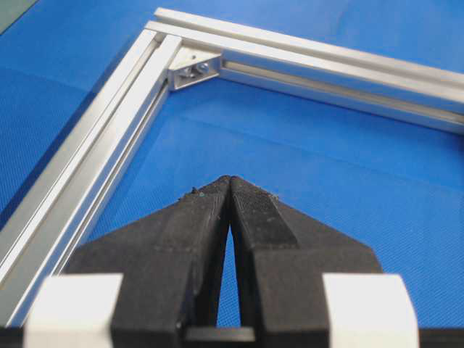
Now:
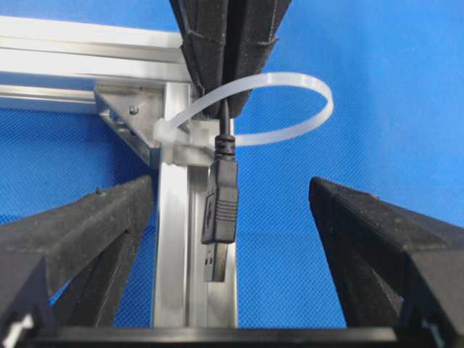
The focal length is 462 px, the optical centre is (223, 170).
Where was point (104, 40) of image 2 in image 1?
out of view
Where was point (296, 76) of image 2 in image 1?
out of view
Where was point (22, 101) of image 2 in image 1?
[417, 116]
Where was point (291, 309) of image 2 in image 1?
out of view
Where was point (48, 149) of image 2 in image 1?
[432, 147]
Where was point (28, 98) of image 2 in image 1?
[423, 114]
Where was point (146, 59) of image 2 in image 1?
out of view
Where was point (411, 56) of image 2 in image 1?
out of view
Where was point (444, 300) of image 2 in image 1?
on the gripper
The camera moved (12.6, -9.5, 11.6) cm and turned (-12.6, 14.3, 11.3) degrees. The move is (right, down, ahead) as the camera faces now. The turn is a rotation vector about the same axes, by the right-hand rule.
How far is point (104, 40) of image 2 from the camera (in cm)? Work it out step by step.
Match in image 1: out of view, so can't triangulate
Depth ≈ 20.0 cm
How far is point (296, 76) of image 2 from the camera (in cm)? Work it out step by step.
Match in image 1: out of view, so can't triangulate
Depth ≈ 14.5 cm
